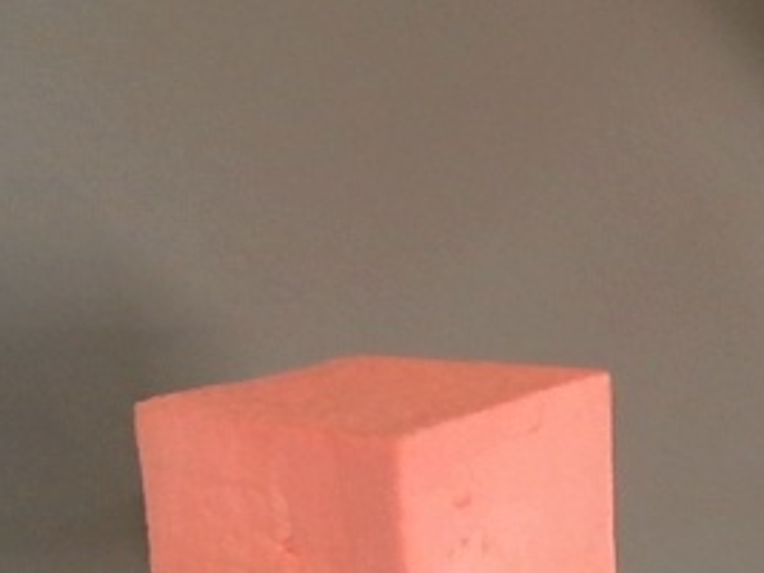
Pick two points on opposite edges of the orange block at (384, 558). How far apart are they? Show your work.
Real size ≈ 7.9 cm
Opposite edges: (153, 570), (614, 547)
Size in the image = √((614 − 153)² + (570 − 547)²) = 462 px
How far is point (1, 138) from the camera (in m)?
0.26
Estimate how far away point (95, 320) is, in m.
0.26
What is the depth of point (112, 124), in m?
0.27
